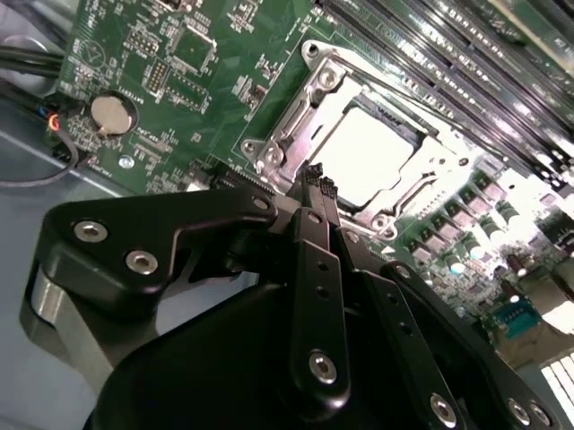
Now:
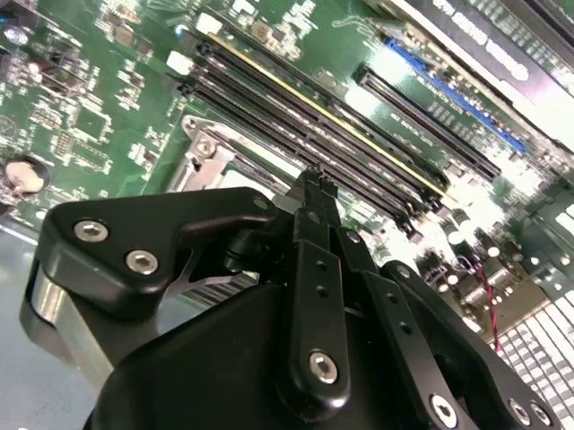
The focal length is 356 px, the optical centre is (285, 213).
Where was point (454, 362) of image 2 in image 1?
on the gripper
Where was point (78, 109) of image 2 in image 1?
[180, 32]
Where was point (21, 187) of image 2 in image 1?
[105, 128]
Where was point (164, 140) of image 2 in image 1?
[277, 71]
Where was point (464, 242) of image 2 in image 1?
out of view
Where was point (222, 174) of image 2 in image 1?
[344, 112]
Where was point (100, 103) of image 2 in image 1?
[207, 24]
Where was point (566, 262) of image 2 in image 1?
out of view
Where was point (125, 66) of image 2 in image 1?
out of view
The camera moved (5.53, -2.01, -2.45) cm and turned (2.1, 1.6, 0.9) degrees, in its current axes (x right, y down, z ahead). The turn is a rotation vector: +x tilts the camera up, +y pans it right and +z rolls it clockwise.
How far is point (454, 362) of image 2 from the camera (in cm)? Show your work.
In image 1: it moves with the camera, so can't triangulate
Estimated depth ~ 9.2 cm
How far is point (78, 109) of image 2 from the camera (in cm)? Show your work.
In image 1: (180, 32)
Lens distortion: small
Corrected for the turn = (180, 32) rotated by (-2.1, -1.6, -0.9) degrees = (168, 48)
Disparity in x = 168 - 78 = 90 px
Pixels from centre = 168 - 285 = -117 px
Depth = (focal length * move right - pixels from centre * move ahead) / disparity = (356 * 5.53 - (-117) * (-2.45)) / 90 = (1968.68 - 286.65) / 90 = 1682.03 / 90 = 18.7 cm
